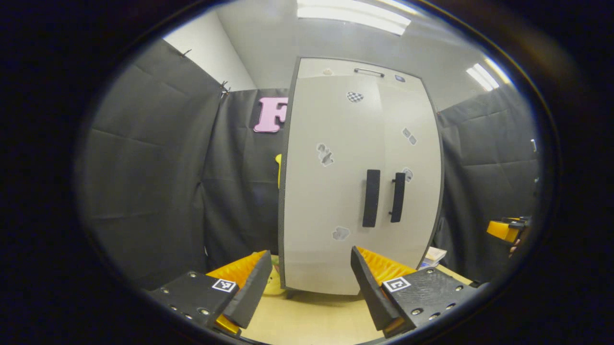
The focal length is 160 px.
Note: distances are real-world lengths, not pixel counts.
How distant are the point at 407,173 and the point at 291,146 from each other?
0.346m

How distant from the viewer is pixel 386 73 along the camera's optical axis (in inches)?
15.13

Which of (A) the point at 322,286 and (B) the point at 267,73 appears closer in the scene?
(A) the point at 322,286

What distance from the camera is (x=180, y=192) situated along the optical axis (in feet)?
2.235

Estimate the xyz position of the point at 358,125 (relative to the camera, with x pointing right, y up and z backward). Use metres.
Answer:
(0.143, 0.153, -0.390)

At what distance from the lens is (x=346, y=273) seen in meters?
0.381

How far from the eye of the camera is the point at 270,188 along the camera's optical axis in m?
0.931

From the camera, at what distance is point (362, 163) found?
386 millimetres

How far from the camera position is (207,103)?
865mm

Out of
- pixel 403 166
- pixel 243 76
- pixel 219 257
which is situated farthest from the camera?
pixel 243 76

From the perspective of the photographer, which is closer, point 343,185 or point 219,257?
point 343,185

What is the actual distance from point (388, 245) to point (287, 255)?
0.311m

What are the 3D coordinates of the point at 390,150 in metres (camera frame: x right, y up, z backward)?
(0.235, 0.077, -0.382)

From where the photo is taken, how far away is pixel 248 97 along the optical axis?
99.3 cm

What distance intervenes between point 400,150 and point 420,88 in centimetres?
33.7

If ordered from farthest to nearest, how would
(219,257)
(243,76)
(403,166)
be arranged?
(243,76) > (219,257) > (403,166)

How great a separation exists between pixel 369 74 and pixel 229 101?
1.068 meters

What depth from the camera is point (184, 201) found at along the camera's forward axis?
0.701 meters

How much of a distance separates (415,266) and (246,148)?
1.170m

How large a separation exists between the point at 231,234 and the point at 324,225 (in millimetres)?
798

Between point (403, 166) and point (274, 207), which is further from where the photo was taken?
point (274, 207)

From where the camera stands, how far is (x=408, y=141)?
378mm

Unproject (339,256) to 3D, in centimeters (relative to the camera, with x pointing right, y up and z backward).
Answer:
(9.6, -27.6, -38.4)
